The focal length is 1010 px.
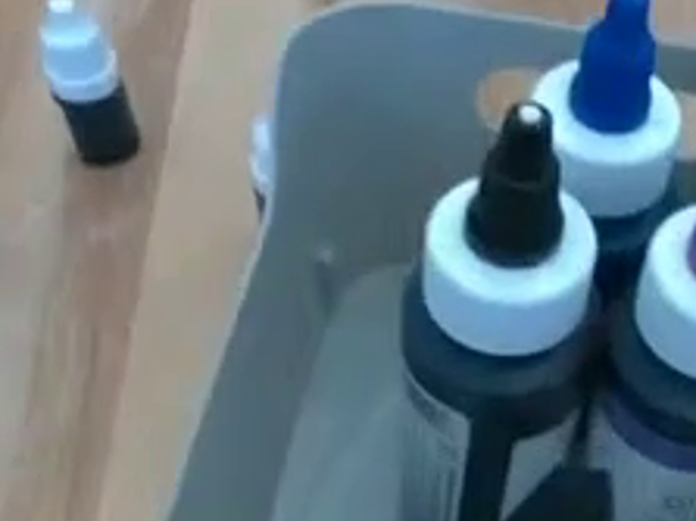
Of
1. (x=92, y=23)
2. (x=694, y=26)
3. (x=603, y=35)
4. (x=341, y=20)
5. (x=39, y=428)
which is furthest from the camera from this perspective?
(x=694, y=26)

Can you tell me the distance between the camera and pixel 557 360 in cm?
16.3

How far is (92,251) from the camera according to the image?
290mm

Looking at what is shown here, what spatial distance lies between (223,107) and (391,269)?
0.084 metres

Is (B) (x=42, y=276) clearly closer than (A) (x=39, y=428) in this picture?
No

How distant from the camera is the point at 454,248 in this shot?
156mm

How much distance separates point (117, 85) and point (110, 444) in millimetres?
101

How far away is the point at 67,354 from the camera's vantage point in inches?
10.59

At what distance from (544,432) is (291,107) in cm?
9.0

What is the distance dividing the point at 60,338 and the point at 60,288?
16 millimetres

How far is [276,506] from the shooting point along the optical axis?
0.235 metres

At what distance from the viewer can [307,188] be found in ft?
0.771

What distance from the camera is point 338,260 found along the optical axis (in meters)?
0.264

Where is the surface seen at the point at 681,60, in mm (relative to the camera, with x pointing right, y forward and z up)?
(72, 212, 44)

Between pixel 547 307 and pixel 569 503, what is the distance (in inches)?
2.71

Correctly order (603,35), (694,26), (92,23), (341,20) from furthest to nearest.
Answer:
1. (694,26)
2. (92,23)
3. (341,20)
4. (603,35)

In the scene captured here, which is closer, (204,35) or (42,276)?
(42,276)

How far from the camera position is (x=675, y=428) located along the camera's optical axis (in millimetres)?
159

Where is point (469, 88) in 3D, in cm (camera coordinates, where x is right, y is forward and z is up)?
(2.8, 23.0, 3.9)

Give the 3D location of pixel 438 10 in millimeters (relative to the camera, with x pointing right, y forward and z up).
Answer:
(20, 220, 53)

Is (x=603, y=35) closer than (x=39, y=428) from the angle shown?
Yes

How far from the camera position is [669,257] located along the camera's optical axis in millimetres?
150

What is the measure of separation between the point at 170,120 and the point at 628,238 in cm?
17.8
